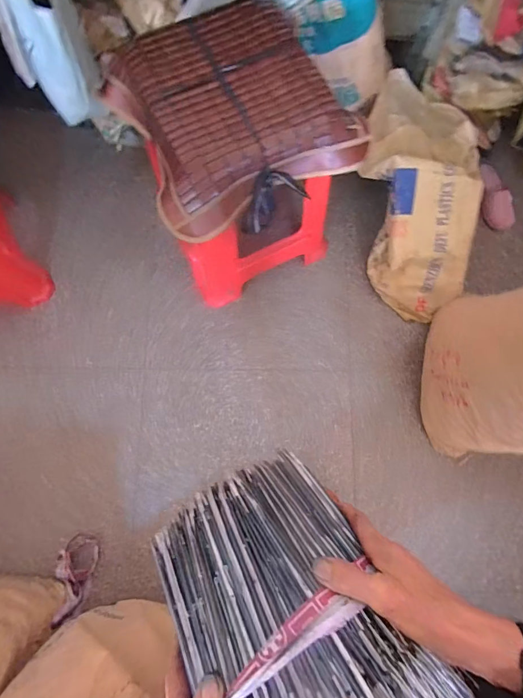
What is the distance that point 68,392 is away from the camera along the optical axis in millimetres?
1028

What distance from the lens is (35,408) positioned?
1.02m

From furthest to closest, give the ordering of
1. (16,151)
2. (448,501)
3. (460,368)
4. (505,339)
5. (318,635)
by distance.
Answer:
(16,151) → (448,501) → (460,368) → (505,339) → (318,635)

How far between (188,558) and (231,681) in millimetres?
93

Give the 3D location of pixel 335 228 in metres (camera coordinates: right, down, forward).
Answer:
(0.248, -0.398, 1.126)

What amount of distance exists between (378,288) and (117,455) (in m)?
0.91

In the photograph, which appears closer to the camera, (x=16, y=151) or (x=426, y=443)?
(x=426, y=443)

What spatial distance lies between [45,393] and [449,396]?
110.0 cm

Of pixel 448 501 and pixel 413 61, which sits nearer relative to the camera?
pixel 448 501

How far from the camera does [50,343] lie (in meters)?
1.05

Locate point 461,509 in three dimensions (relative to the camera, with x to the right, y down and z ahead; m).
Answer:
(0.574, 0.459, 0.956)

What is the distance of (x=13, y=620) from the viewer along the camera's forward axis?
2.548ft

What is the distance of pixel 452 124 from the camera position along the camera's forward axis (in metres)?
0.97

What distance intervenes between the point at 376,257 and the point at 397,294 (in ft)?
0.42

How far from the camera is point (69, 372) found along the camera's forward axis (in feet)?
3.41

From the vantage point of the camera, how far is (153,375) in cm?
102.1

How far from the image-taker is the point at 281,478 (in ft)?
1.17

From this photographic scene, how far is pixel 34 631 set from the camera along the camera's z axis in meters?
0.80

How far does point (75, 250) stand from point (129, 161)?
35.2cm

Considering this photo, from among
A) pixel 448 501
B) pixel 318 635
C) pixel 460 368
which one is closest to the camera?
pixel 318 635

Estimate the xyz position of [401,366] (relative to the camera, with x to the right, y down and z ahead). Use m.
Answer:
(0.426, 0.053, 1.022)

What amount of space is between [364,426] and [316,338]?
29.6 centimetres

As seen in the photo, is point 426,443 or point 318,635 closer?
point 318,635
